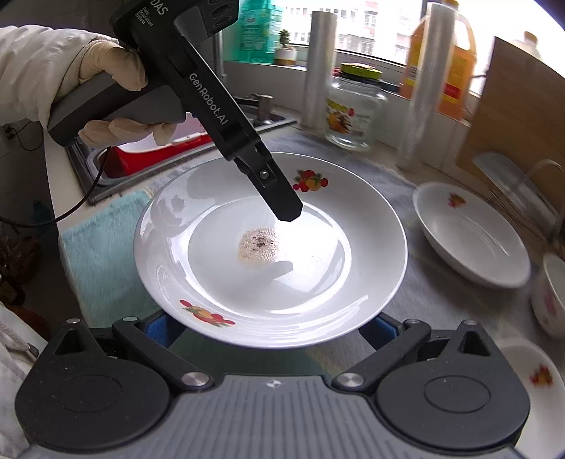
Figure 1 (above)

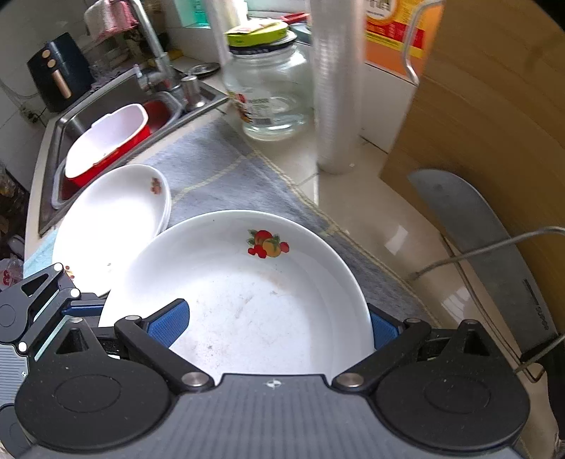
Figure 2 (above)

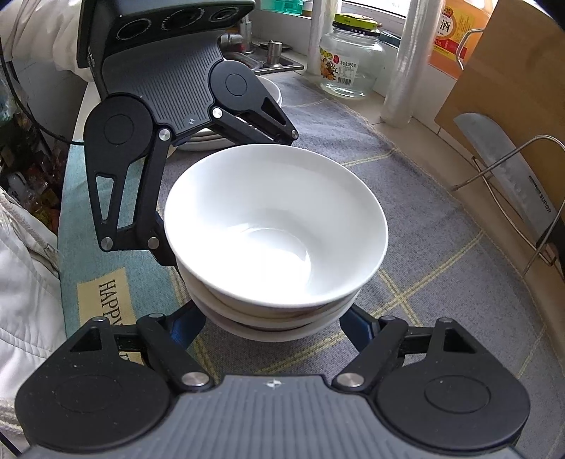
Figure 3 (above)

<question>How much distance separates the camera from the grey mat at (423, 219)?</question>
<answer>The camera is 0.247 m from the grey mat at (423, 219).</answer>
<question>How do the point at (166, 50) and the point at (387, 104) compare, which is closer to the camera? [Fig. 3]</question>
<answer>The point at (166, 50), I think.</answer>
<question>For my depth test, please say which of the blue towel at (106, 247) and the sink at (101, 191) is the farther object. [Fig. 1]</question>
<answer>The sink is deeper.</answer>
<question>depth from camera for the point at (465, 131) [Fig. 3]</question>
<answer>Around 0.239 m.</answer>
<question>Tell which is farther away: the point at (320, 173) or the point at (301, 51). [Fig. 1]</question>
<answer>The point at (301, 51), by depth.</answer>
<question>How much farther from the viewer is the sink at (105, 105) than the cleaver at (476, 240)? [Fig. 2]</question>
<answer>Just about 0.553 m.</answer>
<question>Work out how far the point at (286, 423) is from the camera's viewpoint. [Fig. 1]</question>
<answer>It's 0.041 m away.</answer>
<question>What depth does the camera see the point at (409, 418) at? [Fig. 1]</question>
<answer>I'd estimate 0.038 m.</answer>
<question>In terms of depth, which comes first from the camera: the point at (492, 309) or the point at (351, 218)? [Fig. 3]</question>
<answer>The point at (351, 218) sits closer.</answer>
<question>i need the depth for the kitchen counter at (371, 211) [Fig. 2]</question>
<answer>0.261 m, roughly.</answer>
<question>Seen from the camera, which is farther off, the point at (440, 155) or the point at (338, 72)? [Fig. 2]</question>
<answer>Farther: the point at (338, 72)</answer>
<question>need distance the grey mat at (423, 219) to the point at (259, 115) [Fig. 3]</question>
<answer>Approximately 0.196 m.</answer>
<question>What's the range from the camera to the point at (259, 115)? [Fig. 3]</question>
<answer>Estimated at 0.173 m.</answer>
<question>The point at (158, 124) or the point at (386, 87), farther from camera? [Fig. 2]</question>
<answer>The point at (158, 124) is further away.</answer>
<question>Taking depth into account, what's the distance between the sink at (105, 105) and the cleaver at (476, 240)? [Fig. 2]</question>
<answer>1.042 m</answer>
